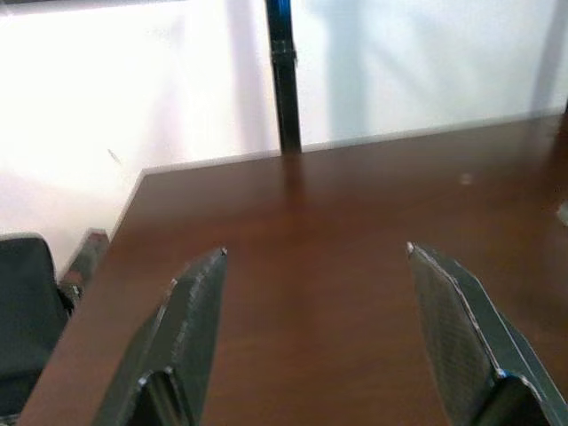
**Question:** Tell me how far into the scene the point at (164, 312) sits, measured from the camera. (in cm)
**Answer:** 7.9

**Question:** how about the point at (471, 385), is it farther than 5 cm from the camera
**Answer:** Yes

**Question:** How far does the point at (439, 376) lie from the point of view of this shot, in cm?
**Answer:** 8.5

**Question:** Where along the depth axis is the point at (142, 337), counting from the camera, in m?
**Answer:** 0.074

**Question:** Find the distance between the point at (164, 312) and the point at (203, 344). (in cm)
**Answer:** 1.2

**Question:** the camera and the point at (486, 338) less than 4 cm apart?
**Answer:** No

